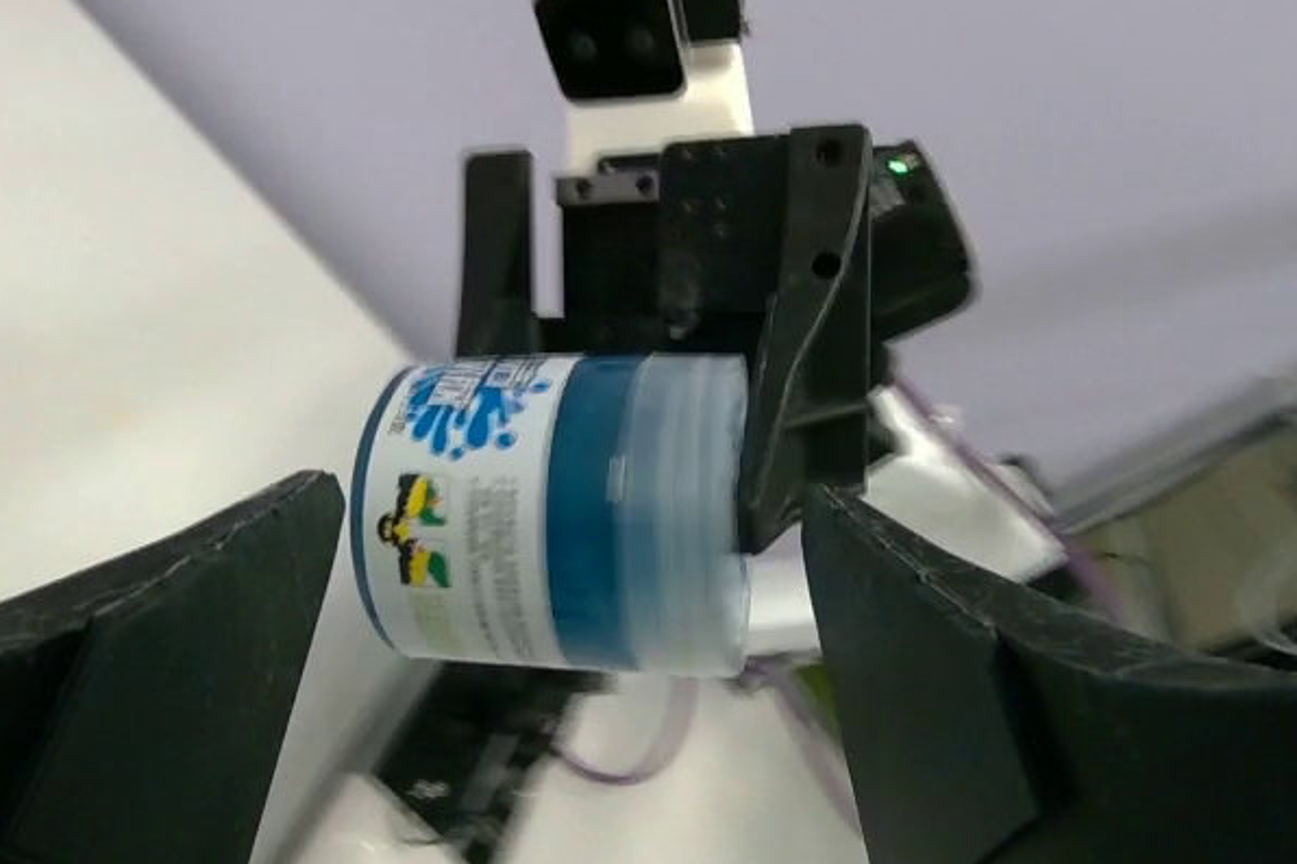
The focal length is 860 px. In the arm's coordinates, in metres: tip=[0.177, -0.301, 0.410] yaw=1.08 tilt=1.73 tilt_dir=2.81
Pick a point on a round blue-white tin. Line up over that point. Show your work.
Round blue-white tin: at (545, 499)
Where the gripper would land: (421, 610)
Gap right in the picture ~ 0.003 m
Gap up in the picture ~ 0.009 m
Picture right, in the arm's axes = (cos(yaw), sin(yaw)) = (cos(1.08), sin(1.08)) = (0.471, 0.882)
Picture up, in the arm's axes = (-sin(yaw), cos(yaw)) = (-0.882, 0.471)
Move = gap right * picture right + gap up * picture up = 0.003 * (0.471, 0.882) + 0.009 * (-0.882, 0.471) = (-0.007, 0.007) m
New position = tip + move = (0.177, -0.301) + (-0.007, 0.007) = (0.170, -0.294) m
Distance to move = sqrt((-0.007)**2 + 0.007**2) = 0.010 m
Lined up before the move (within 0.02 m)? 0.010 < 0.02, so yes
